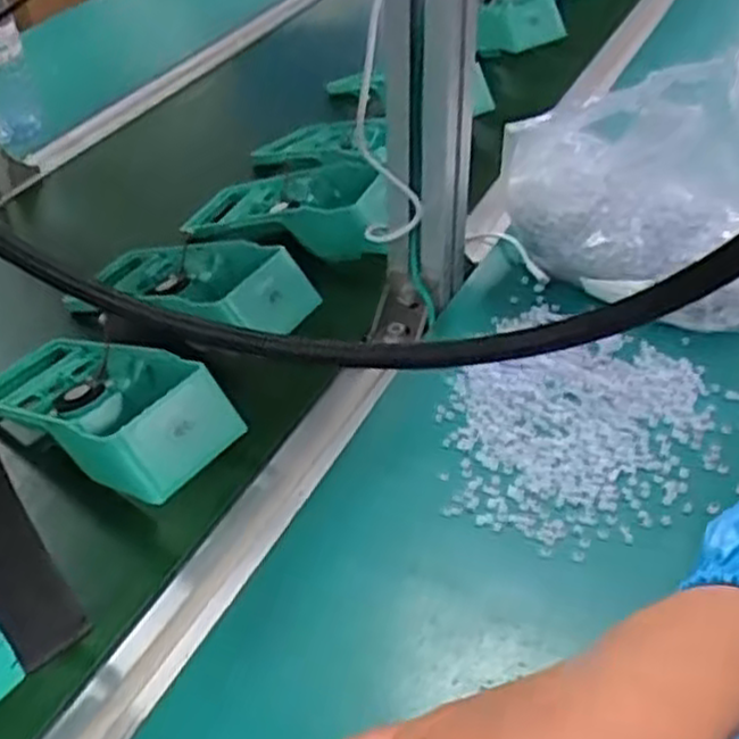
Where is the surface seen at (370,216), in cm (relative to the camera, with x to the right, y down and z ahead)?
(0.0, -11.1, 63.1)

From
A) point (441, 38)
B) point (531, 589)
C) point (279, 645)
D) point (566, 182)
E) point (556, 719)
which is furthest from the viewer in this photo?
point (566, 182)

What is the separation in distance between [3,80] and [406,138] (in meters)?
0.520

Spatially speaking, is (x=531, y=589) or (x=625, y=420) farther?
(x=625, y=420)

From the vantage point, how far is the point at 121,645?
1.341 ft

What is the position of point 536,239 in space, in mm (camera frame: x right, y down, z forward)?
(115, -90, 611)

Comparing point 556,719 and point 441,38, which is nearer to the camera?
point 556,719

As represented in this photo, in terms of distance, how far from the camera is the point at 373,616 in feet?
1.339

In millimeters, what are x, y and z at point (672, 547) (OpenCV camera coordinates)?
(155, 92, 446)

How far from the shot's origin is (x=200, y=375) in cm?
48.8

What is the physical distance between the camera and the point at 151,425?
46.3cm

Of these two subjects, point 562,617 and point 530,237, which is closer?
point 562,617

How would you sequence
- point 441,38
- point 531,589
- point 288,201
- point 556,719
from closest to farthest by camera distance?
point 556,719, point 531,589, point 441,38, point 288,201

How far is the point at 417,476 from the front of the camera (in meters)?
0.485

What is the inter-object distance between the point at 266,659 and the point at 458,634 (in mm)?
93

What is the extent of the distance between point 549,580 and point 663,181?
0.932ft

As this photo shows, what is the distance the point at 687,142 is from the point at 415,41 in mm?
185

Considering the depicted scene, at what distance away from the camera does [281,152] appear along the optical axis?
2.533ft

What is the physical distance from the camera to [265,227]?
670 millimetres

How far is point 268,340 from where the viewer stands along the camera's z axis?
7.22 inches

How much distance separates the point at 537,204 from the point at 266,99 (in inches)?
35.92

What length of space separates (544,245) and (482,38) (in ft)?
1.534

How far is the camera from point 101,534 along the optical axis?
1.563 feet
